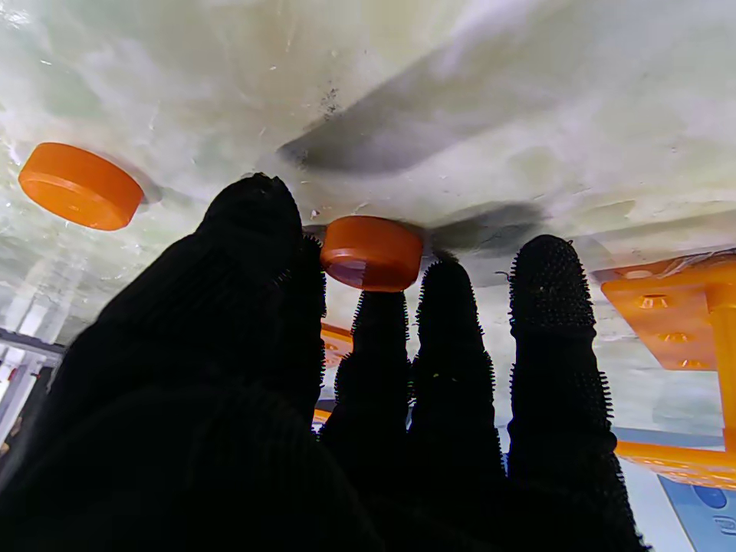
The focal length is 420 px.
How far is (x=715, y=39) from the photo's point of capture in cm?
6.6

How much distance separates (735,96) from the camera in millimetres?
74

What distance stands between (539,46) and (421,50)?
20mm

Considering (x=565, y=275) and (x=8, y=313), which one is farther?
(x=8, y=313)

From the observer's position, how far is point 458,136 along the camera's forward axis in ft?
0.311

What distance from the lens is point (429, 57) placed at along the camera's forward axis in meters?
0.077

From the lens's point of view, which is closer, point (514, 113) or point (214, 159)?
point (514, 113)

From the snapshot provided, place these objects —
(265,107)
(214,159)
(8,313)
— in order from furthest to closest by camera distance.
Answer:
(8,313) → (214,159) → (265,107)

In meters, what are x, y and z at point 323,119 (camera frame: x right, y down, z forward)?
(-0.010, -0.036, 0.097)

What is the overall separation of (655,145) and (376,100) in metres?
0.058

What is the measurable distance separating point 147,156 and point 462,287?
10.8 cm

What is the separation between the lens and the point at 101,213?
0.139 meters

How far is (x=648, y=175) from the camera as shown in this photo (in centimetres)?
9.5

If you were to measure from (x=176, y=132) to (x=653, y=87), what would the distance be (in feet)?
0.356

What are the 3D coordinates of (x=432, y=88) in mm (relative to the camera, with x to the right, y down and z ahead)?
(13, -37, 84)

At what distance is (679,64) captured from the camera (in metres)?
0.070

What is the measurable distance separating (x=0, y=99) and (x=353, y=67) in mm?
104

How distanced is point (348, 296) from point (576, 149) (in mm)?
139

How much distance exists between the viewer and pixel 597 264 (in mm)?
136

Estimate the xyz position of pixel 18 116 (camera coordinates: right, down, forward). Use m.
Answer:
(-0.102, -0.046, 0.117)

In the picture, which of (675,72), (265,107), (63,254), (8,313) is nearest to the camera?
(675,72)

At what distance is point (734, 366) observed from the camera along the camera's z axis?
110 millimetres

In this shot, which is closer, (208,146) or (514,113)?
(514,113)
